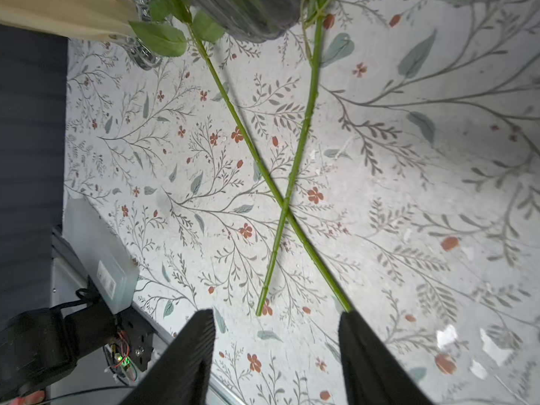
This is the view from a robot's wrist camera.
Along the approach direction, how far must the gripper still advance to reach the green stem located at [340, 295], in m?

~0.088 meters

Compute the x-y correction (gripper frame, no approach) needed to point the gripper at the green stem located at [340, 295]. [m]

Right: 0.051 meters; down: 0.090 meters

